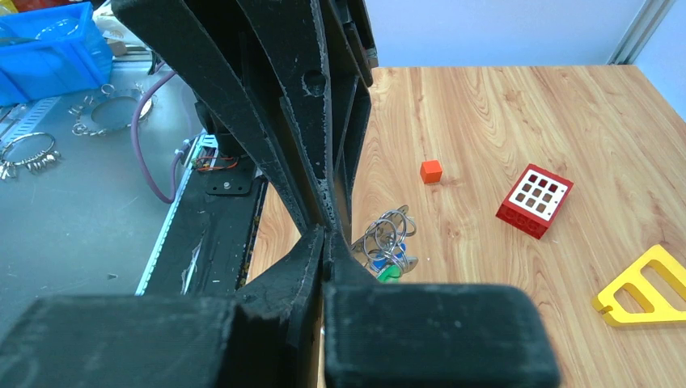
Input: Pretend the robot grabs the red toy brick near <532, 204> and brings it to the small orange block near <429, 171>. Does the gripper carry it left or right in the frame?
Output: Left.
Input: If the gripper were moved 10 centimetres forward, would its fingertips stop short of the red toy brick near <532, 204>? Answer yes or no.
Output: Yes.
